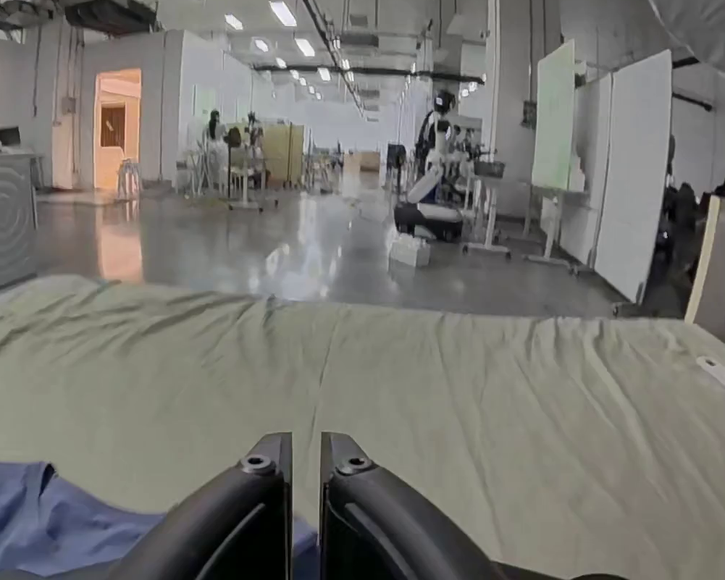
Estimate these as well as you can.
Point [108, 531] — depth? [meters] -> 0.32 m
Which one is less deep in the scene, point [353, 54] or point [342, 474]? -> point [342, 474]
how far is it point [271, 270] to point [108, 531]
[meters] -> 2.70 m
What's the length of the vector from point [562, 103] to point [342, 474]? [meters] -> 4.36 m
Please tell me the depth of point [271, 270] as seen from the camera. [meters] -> 2.95 m
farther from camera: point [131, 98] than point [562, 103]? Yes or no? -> yes
